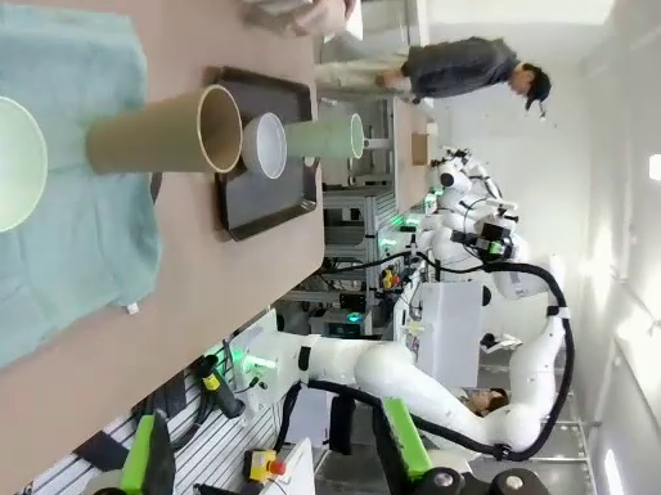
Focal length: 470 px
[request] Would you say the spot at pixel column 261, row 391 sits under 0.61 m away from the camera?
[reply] No.
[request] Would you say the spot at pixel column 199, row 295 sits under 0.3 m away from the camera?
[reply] No.
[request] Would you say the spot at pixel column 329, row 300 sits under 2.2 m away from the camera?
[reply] No.
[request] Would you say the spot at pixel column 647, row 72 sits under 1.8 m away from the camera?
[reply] No.
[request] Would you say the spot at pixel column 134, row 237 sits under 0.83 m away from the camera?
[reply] Yes.
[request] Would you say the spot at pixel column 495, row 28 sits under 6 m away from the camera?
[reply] Yes.
